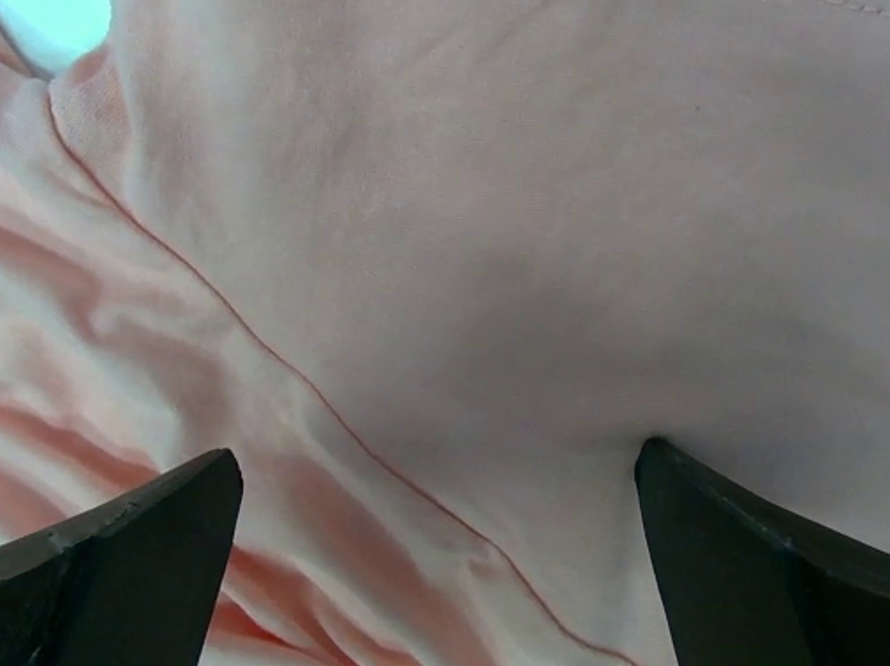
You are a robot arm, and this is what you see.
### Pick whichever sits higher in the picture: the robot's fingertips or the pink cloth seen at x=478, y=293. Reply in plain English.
In the picture, the pink cloth seen at x=478, y=293 appears higher than the robot's fingertips.

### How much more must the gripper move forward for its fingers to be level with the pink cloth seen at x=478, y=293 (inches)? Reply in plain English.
Something like 0.8 inches.

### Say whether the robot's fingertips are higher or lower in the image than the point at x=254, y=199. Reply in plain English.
In the image, the robot's fingertips appear lower than the point at x=254, y=199.

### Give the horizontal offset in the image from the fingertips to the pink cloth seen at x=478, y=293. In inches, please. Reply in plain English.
Something like 0.3 inches to the right.

